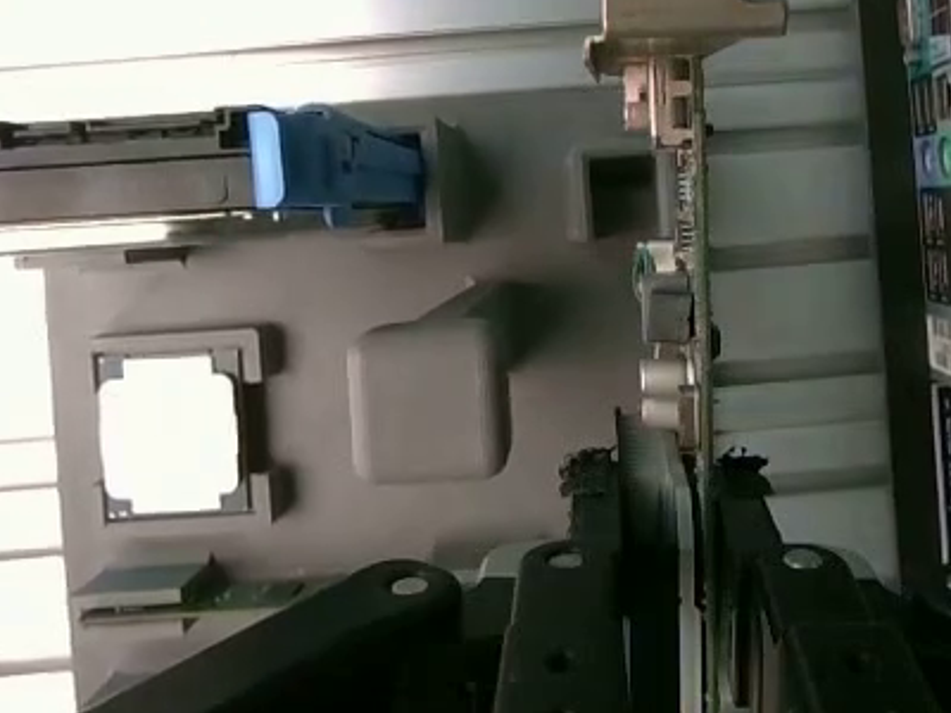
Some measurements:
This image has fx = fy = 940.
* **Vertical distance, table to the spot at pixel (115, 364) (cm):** 2.0
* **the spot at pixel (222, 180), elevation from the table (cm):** 15.4
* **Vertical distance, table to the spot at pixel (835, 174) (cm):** 0.0
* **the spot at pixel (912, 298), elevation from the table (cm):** 1.6
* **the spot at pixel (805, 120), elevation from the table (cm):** 0.0
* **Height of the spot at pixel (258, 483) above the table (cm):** 1.8
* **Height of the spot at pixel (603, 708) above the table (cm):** 24.3
